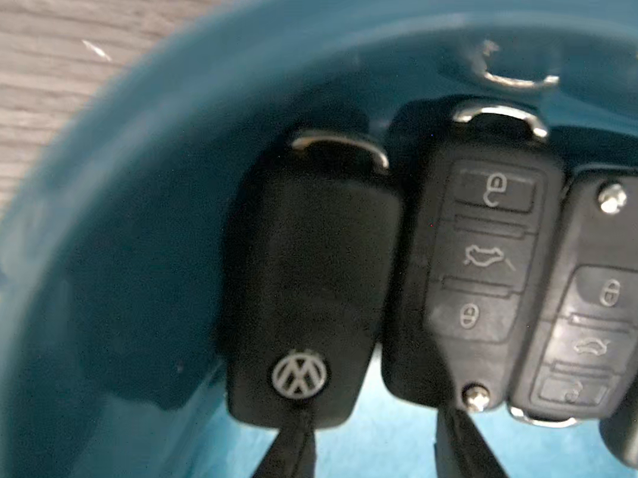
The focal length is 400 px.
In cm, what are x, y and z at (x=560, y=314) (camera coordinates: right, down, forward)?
(5.5, 1.6, 8.6)

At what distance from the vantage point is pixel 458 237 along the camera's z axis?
0.085m

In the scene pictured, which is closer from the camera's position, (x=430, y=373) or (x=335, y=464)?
(x=430, y=373)

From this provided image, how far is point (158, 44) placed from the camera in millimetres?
88

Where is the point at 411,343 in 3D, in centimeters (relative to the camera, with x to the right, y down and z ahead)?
(2.2, 2.2, 9.1)

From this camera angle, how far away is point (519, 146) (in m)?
0.081

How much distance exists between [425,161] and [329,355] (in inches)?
1.84

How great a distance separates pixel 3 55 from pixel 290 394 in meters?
0.092

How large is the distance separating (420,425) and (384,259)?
2.29 inches

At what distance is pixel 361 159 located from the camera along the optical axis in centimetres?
8.9

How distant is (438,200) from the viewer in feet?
0.278

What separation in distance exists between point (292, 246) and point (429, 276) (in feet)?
0.101

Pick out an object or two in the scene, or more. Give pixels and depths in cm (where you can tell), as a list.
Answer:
- car key [314,285]: 9.0 cm
- storage box [134,174]

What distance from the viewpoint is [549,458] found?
0.401ft

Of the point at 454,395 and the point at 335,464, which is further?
the point at 335,464

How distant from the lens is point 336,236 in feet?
0.286

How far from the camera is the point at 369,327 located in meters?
0.092
